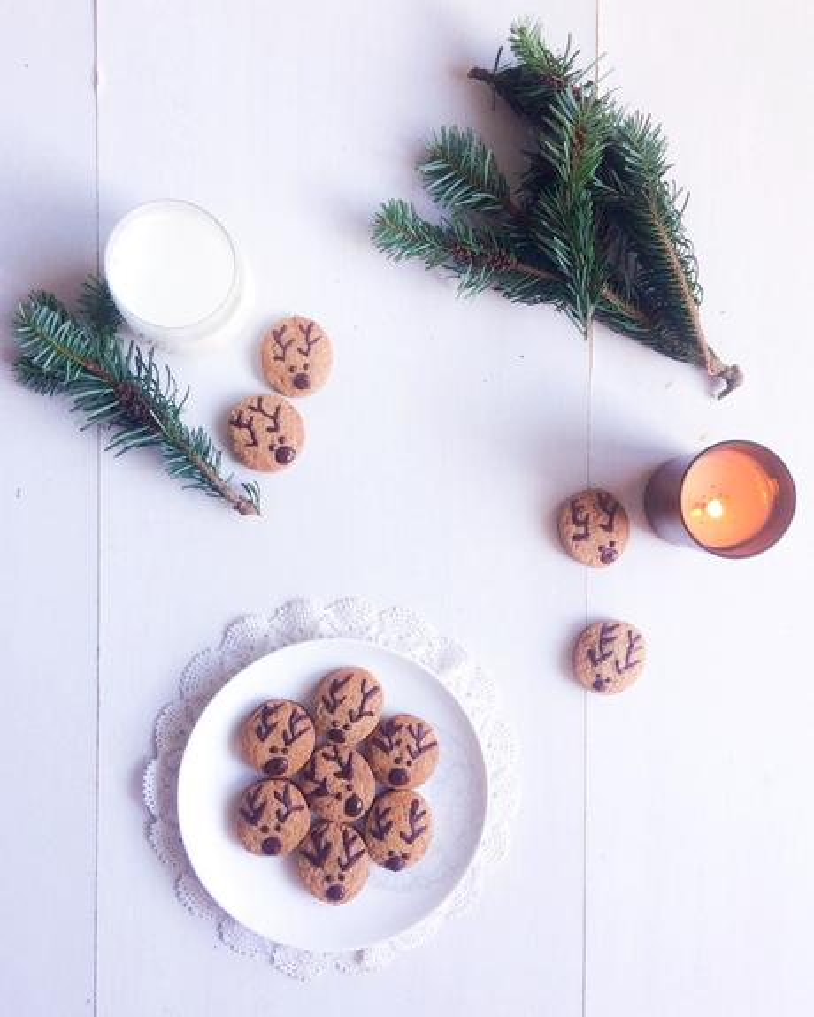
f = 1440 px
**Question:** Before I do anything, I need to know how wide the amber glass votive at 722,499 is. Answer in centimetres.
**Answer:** 7.1 cm

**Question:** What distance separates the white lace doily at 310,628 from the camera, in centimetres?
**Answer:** 93.7 cm

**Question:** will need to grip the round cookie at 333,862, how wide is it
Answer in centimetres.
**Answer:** 5.0 cm

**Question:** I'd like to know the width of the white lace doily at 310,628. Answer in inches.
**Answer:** 9.5 in

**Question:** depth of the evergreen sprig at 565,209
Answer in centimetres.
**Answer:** 87.1 cm

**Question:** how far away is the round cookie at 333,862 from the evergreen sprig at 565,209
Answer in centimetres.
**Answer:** 42.9 cm

